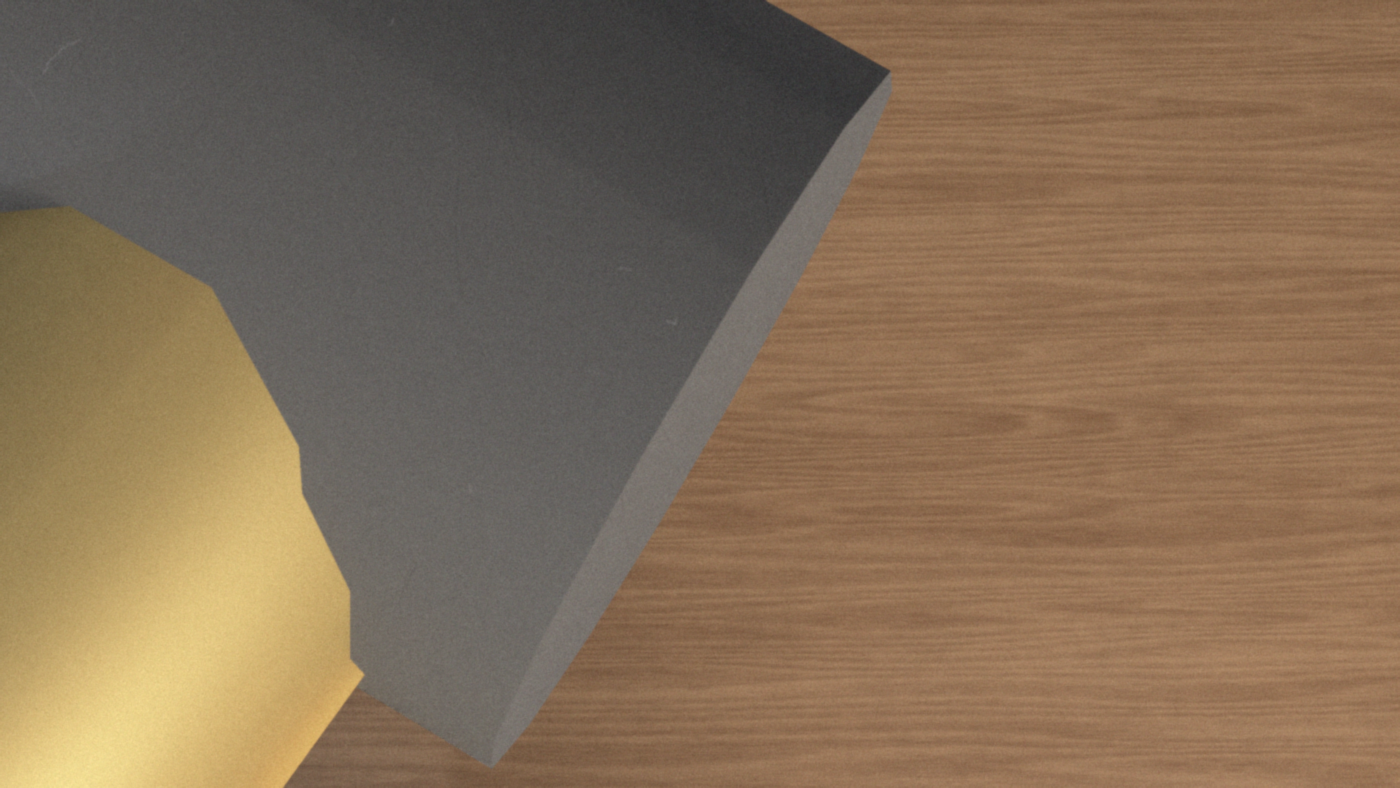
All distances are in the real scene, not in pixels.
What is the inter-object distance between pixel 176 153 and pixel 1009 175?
1.44m

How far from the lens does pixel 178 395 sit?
154 millimetres

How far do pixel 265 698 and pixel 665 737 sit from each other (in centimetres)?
134.7

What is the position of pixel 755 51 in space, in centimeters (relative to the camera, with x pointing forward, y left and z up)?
(17.0, -0.5, 3.3)

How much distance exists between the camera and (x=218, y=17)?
15.7 centimetres

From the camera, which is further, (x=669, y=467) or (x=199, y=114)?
(x=669, y=467)

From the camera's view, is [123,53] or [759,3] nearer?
[123,53]

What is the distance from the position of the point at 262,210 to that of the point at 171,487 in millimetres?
25

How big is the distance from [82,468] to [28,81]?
1.39 inches

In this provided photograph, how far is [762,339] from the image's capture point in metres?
0.23

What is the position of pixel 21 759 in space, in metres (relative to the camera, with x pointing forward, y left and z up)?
(0.143, 0.055, -0.030)

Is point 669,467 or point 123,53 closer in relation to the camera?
point 123,53

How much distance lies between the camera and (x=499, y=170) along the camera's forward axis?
155 mm

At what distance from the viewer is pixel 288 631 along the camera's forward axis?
0.16 m

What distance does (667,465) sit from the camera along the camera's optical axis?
18.9 cm

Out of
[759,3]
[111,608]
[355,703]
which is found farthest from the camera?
[355,703]

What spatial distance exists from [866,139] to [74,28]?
0.289 ft

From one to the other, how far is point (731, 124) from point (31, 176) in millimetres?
63

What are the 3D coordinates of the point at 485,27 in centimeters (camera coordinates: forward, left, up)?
(16.1, 1.9, 3.3)

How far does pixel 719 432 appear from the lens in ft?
4.98

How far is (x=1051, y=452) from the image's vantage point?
1517 mm

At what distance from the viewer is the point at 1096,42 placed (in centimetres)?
156.9

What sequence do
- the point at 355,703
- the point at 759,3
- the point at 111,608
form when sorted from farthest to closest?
1. the point at 355,703
2. the point at 759,3
3. the point at 111,608
